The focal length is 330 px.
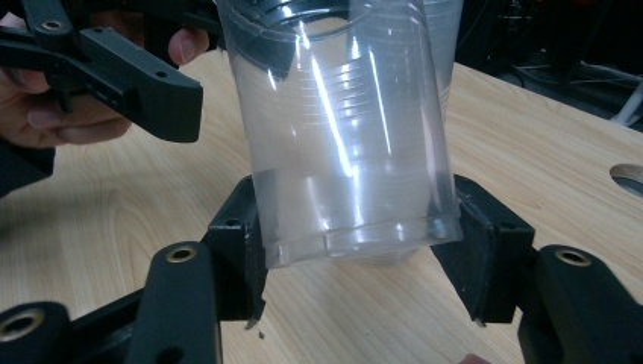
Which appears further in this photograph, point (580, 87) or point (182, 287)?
point (580, 87)

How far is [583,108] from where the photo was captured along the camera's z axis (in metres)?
1.439

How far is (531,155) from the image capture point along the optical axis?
0.330m

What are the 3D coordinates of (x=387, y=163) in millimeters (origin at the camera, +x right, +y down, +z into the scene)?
(15, -4, 76)

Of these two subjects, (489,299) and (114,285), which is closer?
(489,299)

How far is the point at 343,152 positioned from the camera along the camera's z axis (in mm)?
76

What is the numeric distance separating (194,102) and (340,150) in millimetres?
52

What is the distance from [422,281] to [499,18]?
161.9cm

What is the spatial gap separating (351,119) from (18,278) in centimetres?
29.6

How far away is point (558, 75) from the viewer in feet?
5.197

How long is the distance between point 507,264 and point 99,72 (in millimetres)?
128

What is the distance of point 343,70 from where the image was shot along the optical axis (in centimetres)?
7.6

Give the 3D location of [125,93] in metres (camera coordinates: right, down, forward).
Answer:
(-0.057, -0.026, 0.095)

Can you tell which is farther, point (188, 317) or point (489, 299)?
point (489, 299)

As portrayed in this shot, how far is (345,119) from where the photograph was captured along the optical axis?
0.076m

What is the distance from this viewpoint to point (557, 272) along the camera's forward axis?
0.064 meters

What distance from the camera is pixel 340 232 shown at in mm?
74
